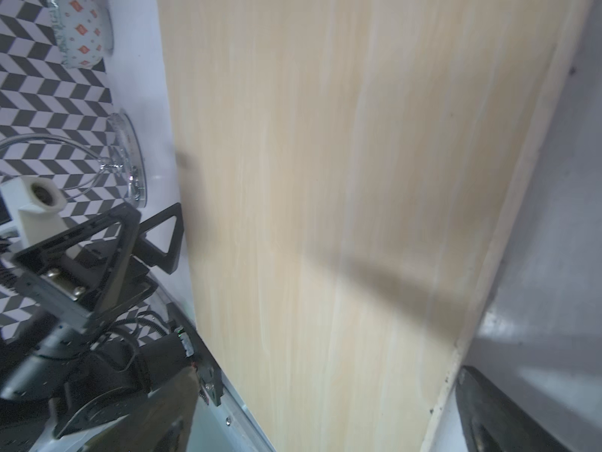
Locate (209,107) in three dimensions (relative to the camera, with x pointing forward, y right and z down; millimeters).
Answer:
(195, -68, -83)

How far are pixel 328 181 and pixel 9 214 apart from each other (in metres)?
0.25

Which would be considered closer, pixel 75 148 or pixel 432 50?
pixel 432 50

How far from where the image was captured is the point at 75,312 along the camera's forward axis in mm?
182

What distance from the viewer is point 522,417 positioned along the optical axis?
63 millimetres

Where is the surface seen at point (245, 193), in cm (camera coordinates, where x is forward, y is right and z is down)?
(18.0, -3.9, -2.1)

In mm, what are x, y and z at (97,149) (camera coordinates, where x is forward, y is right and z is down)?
(506, -395, -138)

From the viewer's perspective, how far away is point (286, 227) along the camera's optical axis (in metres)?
0.15

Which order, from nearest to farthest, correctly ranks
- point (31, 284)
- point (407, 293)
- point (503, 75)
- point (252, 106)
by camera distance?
point (503, 75) → point (407, 293) → point (252, 106) → point (31, 284)

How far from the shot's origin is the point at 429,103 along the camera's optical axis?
8.8cm

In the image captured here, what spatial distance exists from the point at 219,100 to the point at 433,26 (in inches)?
5.66

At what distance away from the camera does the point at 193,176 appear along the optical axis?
24.0cm

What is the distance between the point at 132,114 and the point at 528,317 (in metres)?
0.48

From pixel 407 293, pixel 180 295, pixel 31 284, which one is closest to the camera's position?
pixel 407 293

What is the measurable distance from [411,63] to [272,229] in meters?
0.11

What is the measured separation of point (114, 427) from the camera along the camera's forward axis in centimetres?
6.4

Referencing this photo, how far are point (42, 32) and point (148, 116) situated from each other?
0.29m

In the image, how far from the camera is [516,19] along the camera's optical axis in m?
0.07

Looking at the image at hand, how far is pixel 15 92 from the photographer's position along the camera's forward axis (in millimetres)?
422

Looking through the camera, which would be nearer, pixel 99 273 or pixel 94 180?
pixel 99 273

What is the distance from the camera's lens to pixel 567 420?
0.08 meters

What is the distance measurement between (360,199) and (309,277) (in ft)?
0.18

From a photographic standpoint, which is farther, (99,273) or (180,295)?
(180,295)
